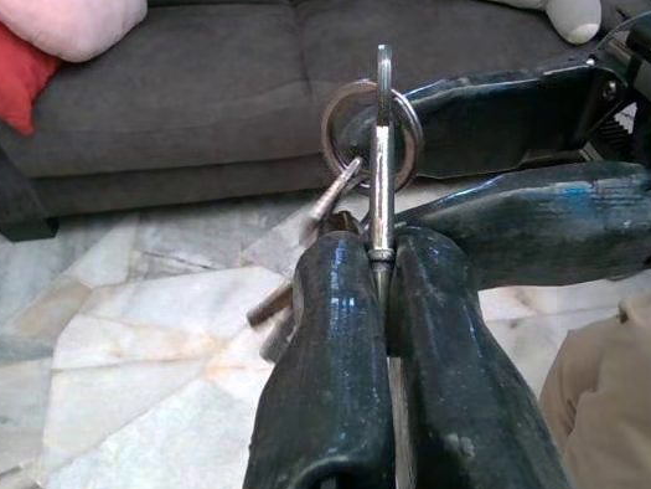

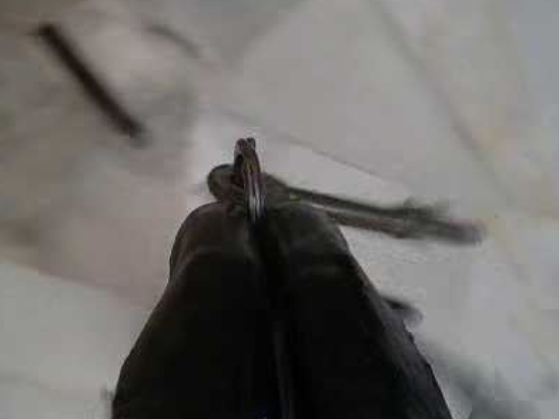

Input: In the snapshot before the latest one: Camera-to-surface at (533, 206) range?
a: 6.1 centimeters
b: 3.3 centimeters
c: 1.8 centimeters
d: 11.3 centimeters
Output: d
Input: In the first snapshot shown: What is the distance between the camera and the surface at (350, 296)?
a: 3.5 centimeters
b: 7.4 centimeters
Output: b
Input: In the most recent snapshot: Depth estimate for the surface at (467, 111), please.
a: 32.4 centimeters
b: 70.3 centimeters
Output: b
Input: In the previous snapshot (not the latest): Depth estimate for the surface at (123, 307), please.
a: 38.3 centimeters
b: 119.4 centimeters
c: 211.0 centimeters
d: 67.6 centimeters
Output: b
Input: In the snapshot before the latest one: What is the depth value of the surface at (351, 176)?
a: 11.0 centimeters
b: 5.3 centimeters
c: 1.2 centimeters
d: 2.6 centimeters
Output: a
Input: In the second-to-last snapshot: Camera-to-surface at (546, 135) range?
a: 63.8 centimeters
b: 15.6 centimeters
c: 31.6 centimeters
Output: b
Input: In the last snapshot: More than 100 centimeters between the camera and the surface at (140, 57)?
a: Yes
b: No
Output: b
